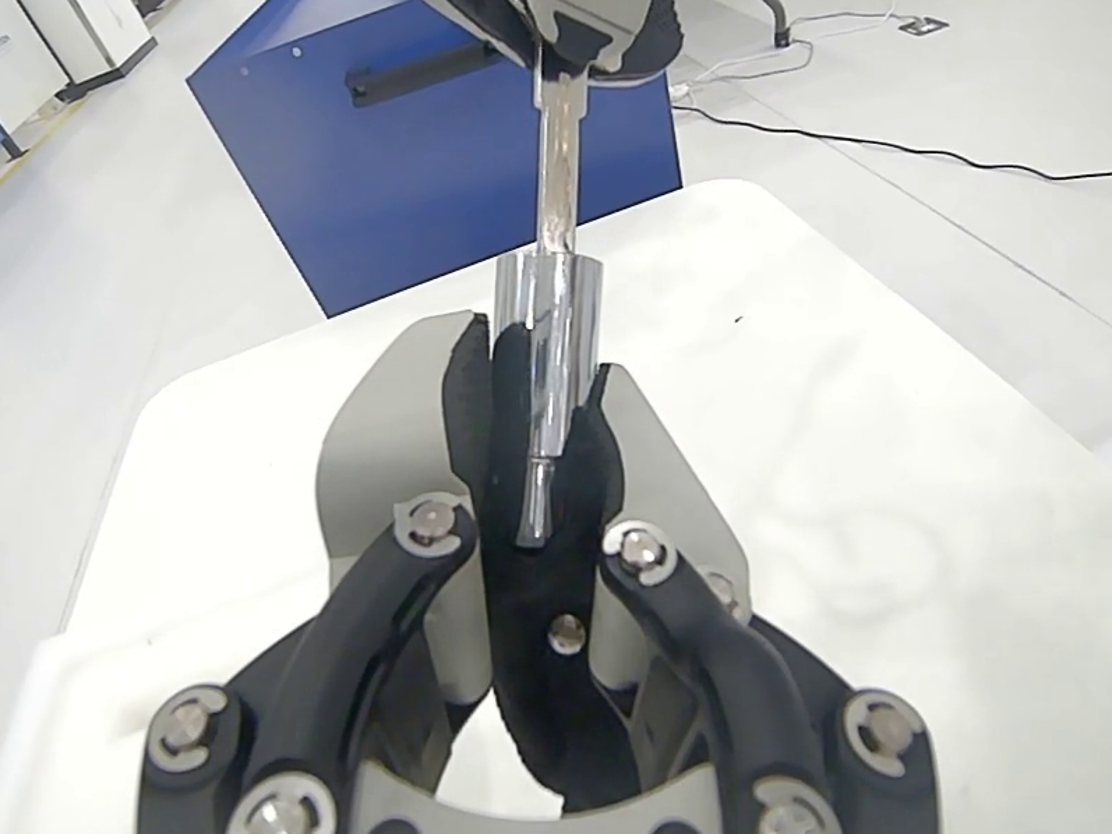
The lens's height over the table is 31 cm.
